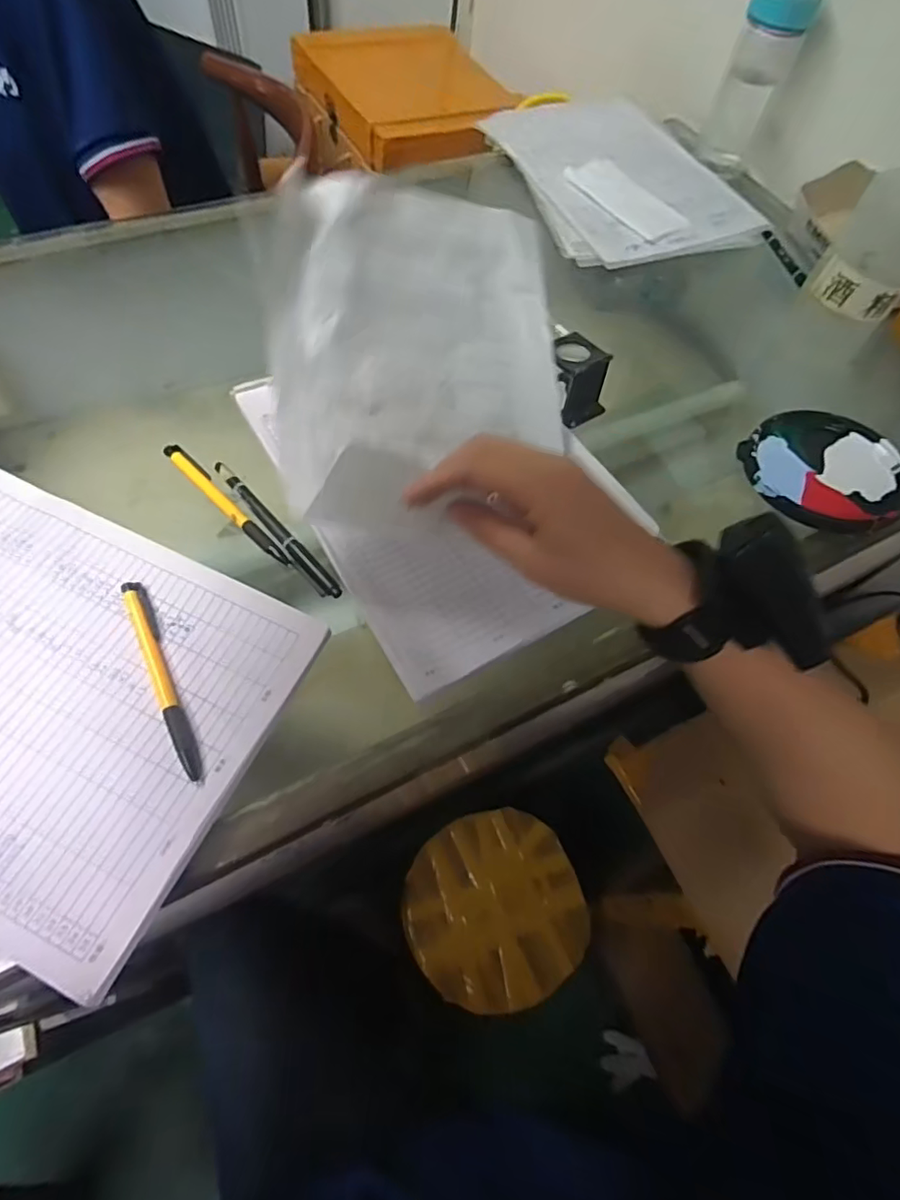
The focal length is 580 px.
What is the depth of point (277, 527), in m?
0.398
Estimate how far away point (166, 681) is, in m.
0.336
